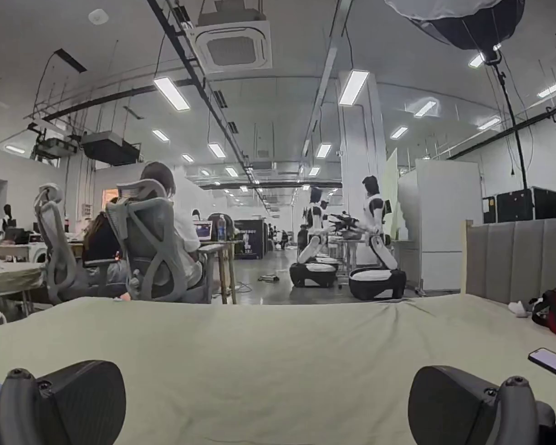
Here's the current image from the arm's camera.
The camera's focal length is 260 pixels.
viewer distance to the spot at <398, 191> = 3893 millimetres
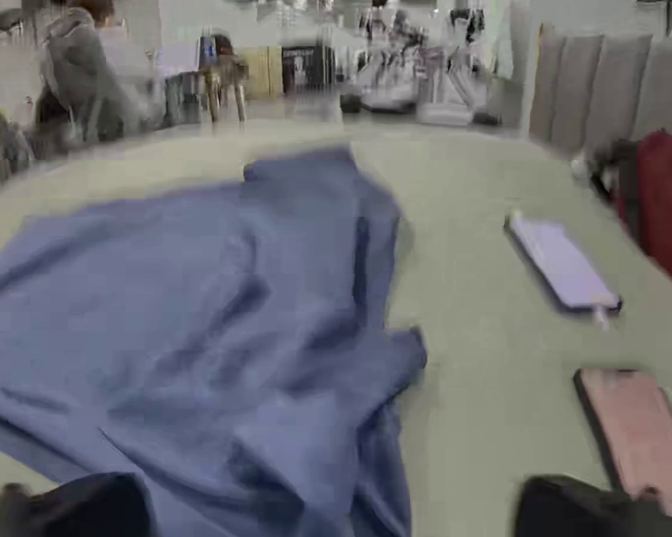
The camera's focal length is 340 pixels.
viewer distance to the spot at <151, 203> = 410 millimetres
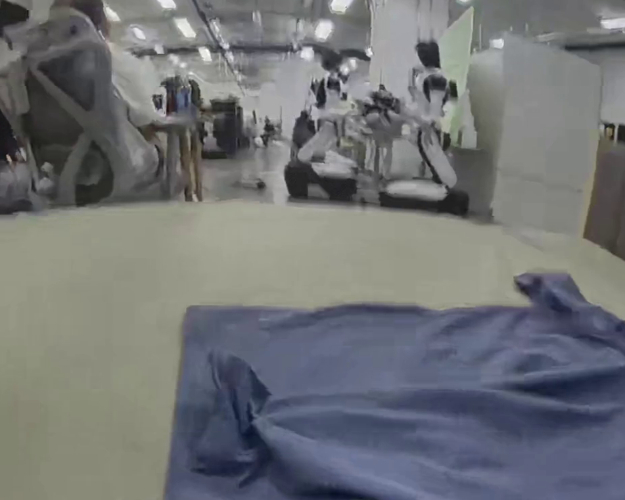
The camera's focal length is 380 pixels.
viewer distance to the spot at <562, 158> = 2921 millimetres
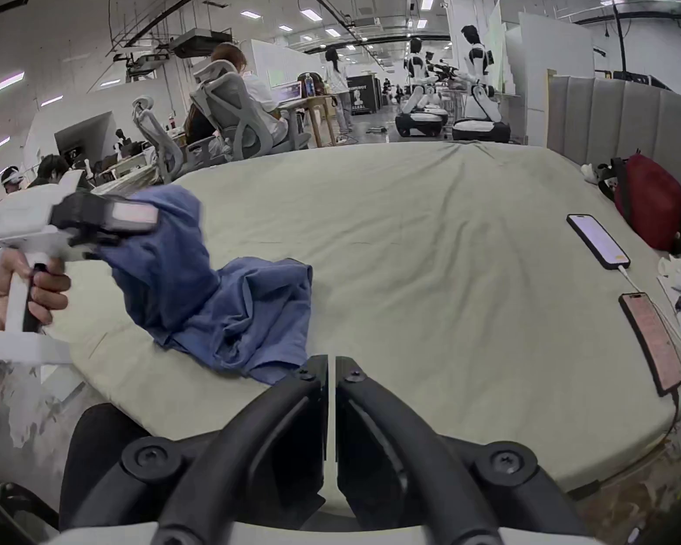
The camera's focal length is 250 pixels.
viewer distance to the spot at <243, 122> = 1181 millimetres
